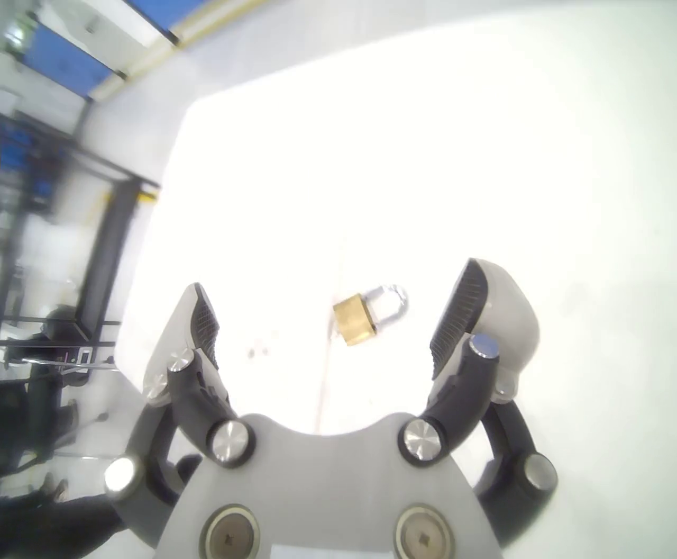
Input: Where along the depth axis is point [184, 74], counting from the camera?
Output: Around 204.8cm
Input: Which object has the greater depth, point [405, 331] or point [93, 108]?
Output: Point [93, 108]
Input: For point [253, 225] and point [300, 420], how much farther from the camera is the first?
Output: Around 9.2cm
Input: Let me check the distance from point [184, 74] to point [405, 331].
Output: Around 284.1cm
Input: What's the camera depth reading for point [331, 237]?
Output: Around 29.4cm
